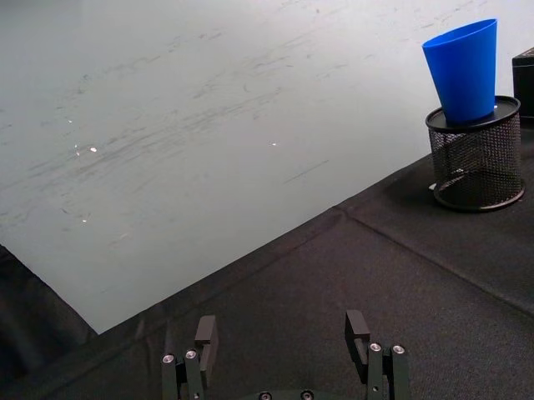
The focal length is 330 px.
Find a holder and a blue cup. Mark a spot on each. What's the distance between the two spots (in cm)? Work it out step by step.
Holder: at (476, 157), depth ≈ 32.7 cm
Blue cup: at (463, 70), depth ≈ 30.2 cm
Offset in the image plane ≈ 8.3 cm
Depth offset = 32.7 − 30.2 = 2.5 cm
Total distance = √(offset in the image plane² + depth offset²) = √(8.3² + 2.5²) = 8.7 cm
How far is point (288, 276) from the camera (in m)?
0.373
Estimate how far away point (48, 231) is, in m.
0.618
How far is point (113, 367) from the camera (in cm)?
34.7
